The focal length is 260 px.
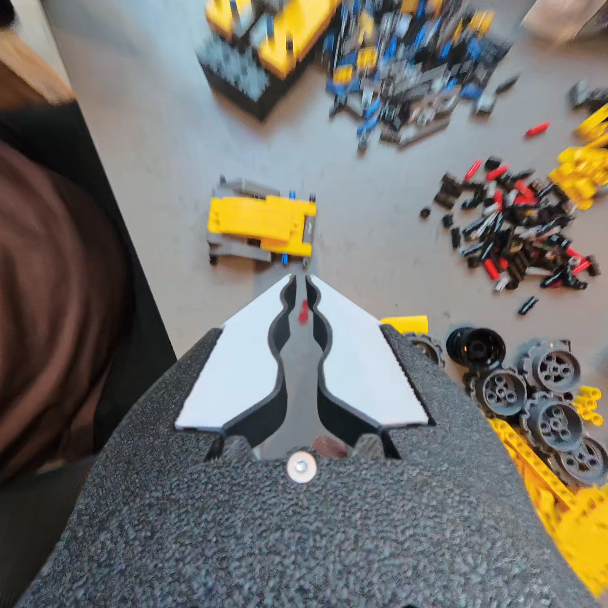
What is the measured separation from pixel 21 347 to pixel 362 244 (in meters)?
0.295

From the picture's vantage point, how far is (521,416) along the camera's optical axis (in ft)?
0.574

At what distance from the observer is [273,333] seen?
9.4 centimetres

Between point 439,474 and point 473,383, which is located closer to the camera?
point 439,474

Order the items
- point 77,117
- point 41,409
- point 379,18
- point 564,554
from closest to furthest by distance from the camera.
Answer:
point 564,554 → point 379,18 → point 41,409 → point 77,117

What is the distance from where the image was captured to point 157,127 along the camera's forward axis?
21.1 cm

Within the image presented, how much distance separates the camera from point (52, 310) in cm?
23.6

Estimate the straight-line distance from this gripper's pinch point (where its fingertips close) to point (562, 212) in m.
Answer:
0.210

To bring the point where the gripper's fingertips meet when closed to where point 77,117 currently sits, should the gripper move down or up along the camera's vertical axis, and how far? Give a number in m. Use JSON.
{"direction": "up", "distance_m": 0.232}

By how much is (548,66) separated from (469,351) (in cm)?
23.9

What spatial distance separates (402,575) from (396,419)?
3.0cm

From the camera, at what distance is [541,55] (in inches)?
8.08

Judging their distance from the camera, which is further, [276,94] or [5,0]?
[5,0]

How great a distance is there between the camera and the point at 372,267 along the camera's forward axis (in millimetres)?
202

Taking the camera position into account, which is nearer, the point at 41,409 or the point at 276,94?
the point at 276,94

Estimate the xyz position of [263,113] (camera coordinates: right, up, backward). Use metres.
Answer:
(-0.032, 0.149, -0.200)

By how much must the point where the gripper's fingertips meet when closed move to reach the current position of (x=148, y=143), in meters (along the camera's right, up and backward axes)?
(-0.128, 0.118, -0.058)

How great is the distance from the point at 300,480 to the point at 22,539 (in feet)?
0.962

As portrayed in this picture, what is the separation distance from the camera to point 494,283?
0.653 ft

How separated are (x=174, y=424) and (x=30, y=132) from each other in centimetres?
49.1

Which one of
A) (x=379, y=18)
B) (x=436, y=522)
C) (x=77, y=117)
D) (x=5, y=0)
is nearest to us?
(x=436, y=522)

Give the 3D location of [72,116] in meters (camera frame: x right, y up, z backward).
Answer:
(-0.306, 0.249, -0.338)

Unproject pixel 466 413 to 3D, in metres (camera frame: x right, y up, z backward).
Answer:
(0.042, -0.029, -0.067)

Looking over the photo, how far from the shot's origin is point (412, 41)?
20.4 centimetres

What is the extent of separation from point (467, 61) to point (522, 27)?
0.058m

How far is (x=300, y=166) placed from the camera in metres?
0.207

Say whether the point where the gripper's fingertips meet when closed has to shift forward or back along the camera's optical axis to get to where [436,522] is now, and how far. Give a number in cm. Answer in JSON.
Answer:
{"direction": "back", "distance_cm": 10.8}
